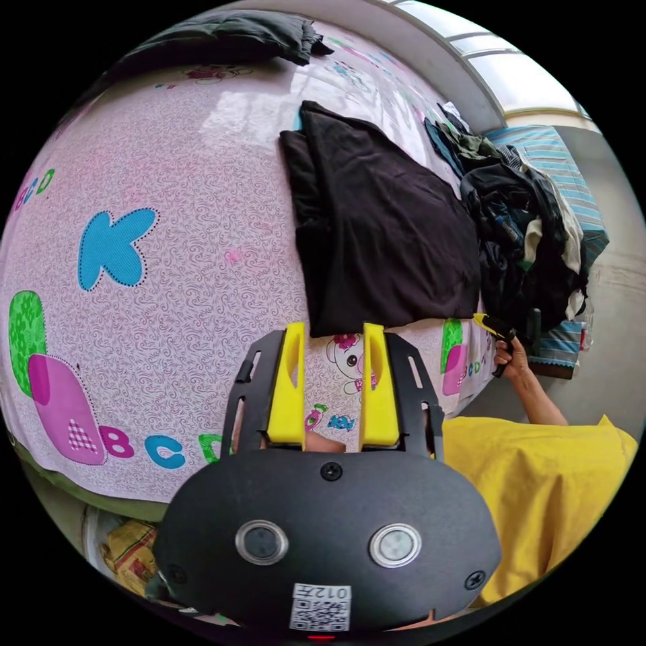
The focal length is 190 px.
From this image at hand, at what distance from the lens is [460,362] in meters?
0.480

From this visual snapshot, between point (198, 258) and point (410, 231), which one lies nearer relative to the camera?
point (198, 258)

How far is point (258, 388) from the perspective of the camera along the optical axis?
0.078 metres

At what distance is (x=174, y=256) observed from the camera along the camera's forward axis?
0.152m

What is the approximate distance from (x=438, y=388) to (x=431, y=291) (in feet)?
0.881

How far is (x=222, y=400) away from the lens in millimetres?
187

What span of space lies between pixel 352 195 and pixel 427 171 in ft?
1.048

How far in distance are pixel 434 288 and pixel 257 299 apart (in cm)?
32.3

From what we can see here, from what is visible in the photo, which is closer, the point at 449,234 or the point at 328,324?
the point at 328,324

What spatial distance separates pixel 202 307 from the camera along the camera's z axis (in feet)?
0.574

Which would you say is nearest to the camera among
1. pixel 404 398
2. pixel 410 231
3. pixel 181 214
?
pixel 404 398

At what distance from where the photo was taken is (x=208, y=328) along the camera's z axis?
0.589ft

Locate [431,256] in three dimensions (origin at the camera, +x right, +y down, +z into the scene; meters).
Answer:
(0.208, -0.142, 0.323)

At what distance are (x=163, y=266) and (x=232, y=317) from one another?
3.84 inches

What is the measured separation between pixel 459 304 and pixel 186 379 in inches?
22.01

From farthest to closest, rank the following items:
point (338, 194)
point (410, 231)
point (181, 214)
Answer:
point (410, 231), point (338, 194), point (181, 214)

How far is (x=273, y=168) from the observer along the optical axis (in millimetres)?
193

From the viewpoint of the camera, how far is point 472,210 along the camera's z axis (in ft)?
1.660

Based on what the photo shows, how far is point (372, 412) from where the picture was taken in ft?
0.230

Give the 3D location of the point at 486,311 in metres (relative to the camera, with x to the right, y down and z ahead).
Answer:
(0.716, -0.075, 0.659)

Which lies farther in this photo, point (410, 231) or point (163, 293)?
point (410, 231)

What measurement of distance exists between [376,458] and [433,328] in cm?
40.3

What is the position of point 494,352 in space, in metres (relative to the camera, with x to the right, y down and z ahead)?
(0.971, 0.135, 0.822)
